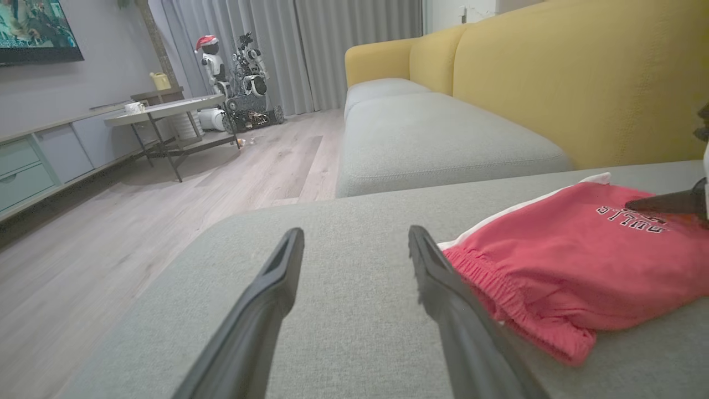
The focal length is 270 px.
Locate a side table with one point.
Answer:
(167, 105)

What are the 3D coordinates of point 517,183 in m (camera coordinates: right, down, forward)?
(0.256, -0.044, 0.422)

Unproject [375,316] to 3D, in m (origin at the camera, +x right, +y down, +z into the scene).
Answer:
(0.018, 0.092, 0.237)

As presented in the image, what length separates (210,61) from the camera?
3027 millimetres

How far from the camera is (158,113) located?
161.5 cm

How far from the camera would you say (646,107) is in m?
0.50

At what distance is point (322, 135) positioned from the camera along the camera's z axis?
2.38m

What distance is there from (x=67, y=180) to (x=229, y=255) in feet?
6.58

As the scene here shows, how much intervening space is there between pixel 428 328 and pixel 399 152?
522 mm

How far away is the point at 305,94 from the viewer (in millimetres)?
3509

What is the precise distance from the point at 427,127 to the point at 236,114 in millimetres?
2787

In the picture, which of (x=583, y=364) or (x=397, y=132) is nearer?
(x=583, y=364)

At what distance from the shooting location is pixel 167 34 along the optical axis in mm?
3090

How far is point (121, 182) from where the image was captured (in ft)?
6.45

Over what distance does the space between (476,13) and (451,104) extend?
1.18 meters

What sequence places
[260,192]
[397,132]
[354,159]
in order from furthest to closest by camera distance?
[260,192] → [397,132] → [354,159]

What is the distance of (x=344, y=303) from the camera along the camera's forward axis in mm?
253

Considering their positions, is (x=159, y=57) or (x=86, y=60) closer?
(x=86, y=60)

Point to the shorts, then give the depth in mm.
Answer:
[576,261], 199 mm
